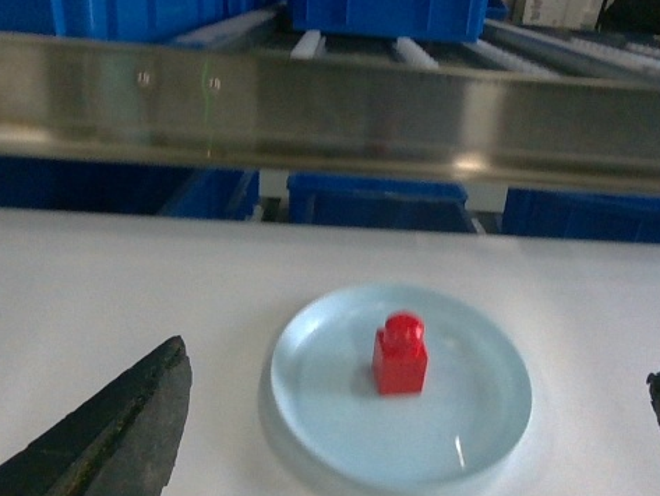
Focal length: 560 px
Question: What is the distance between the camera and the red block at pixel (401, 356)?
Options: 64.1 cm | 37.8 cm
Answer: 37.8 cm

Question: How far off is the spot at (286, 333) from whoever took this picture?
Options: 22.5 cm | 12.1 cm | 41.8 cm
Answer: 41.8 cm

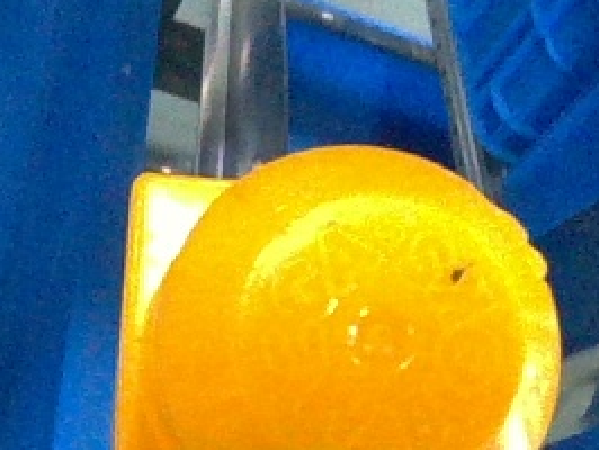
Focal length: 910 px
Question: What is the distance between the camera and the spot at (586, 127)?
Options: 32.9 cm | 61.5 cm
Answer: 61.5 cm

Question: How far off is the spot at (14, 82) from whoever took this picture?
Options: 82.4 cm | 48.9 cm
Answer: 48.9 cm

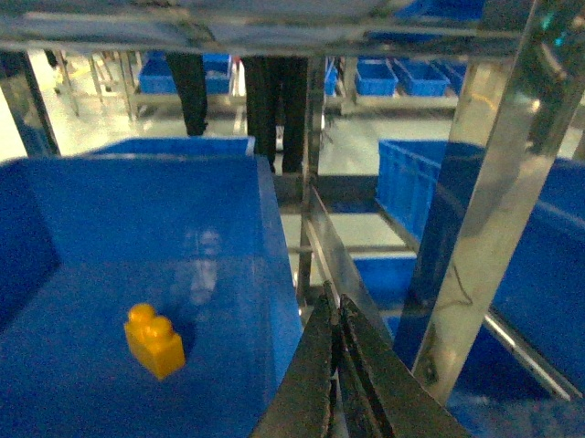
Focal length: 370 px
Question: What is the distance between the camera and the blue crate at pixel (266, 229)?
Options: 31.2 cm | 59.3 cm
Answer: 31.2 cm

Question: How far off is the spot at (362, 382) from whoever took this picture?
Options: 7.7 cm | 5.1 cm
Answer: 7.7 cm

